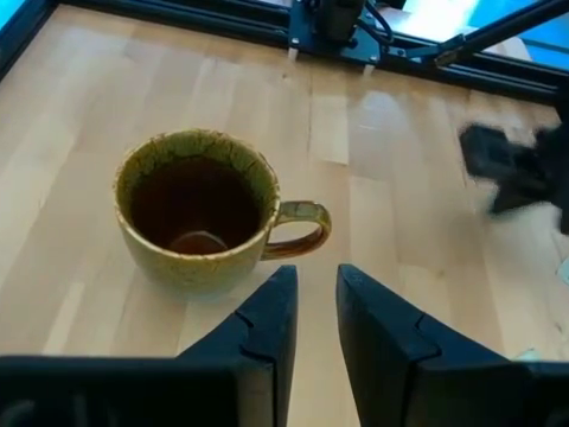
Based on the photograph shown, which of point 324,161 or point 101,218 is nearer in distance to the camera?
point 101,218

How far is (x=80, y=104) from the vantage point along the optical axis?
0.405m

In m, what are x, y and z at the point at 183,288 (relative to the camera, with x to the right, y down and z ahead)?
(-0.067, 0.050, 0.252)

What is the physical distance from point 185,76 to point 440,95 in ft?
1.129

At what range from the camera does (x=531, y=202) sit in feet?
1.176

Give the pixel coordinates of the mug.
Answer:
(198,220)

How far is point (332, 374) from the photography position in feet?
0.988

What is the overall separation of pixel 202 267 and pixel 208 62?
344mm

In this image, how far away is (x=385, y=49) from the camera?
20.69 inches

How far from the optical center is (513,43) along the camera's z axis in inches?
24.66

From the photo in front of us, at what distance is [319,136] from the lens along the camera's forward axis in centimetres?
44.5

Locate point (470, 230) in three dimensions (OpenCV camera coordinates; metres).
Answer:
(0.197, 0.018, 0.409)

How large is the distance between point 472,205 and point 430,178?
5.4 cm

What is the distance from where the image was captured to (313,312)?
327 mm

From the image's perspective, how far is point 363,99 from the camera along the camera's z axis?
1.637ft

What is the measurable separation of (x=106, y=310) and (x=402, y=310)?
27.9 centimetres

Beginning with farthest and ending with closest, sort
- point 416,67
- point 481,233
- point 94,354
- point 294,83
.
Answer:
point 416,67 > point 294,83 > point 481,233 > point 94,354

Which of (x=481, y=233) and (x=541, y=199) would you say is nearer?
(x=541, y=199)
